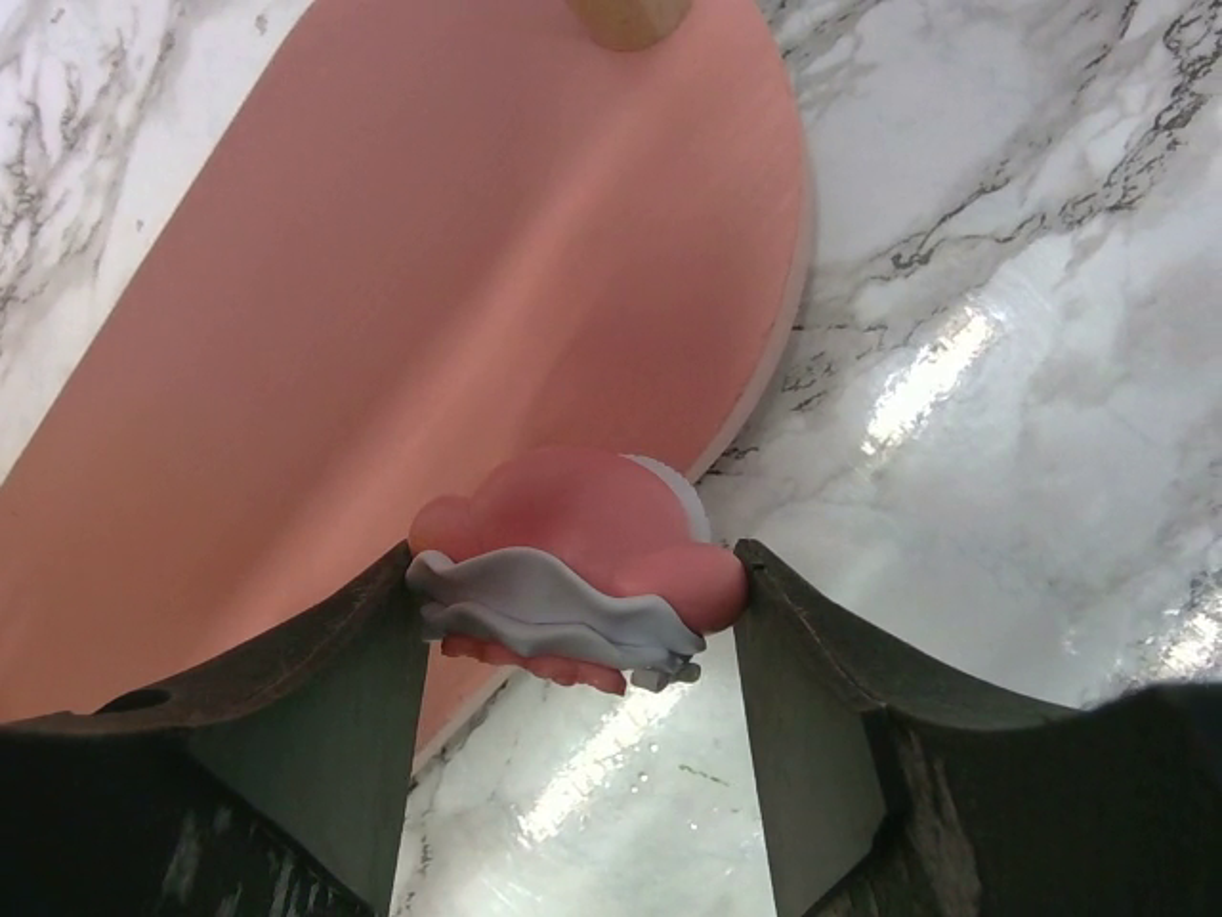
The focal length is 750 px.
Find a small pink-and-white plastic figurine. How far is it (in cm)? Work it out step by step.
Pixel: (569, 566)
Edge pixels: (412, 531), (743, 598)
Size in the image = sqrt((743 - 412)**2 + (598 - 531)**2) = 338 px
Actual size ~ 5.9 cm
Depth = focal length * actual size / size in the image = 750 * 5.9 / 338 = 13.1 cm
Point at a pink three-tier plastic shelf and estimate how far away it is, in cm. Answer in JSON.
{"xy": [363, 287], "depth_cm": 20.7}
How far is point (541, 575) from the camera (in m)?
0.119
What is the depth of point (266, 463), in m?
0.218
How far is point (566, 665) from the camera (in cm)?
12.4
